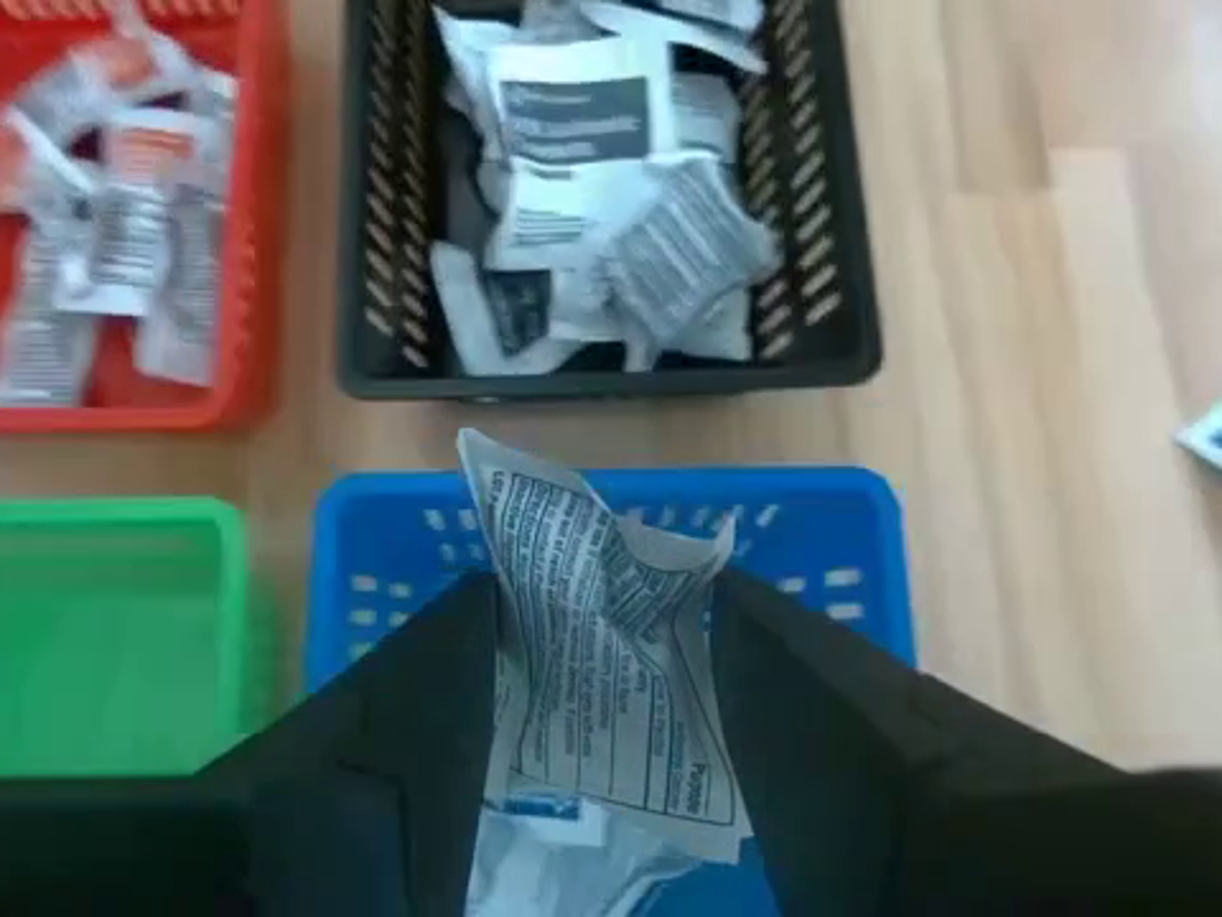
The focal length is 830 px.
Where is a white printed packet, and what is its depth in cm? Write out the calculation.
Pixel: (581, 92)
Endpoints: (510, 154), (663, 154)
Size in pixels = 663 - 510 = 153 px
Actual size ≈ 3.6 cm
Depth = focal length · actual size / size in pixels = 830 · 3.6 / 153 = 19.5 cm
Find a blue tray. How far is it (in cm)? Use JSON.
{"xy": [821, 513], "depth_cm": 16.9}
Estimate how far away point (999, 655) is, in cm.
20.6
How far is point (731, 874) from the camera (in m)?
0.193
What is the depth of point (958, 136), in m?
0.235
